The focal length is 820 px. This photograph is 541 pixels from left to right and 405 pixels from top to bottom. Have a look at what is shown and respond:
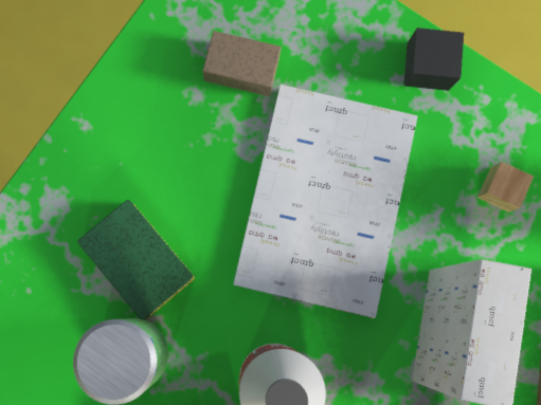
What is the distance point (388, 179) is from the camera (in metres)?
0.784

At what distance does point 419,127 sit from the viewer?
0.806 m

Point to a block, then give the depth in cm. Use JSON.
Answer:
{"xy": [505, 186], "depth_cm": 76.8}

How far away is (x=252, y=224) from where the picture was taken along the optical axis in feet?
2.537

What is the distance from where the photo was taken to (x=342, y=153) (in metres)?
0.786

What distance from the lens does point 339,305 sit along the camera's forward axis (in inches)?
30.19

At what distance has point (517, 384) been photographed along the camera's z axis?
0.778 m

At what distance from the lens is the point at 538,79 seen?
59.98 inches

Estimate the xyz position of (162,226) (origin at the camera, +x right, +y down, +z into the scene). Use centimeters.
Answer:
(-10.3, 2.3, 78.3)

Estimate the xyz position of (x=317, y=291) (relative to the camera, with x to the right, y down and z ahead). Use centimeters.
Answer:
(4.3, 8.2, 76.8)

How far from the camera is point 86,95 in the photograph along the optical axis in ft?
2.614

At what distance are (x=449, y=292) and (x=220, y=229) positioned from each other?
0.221m
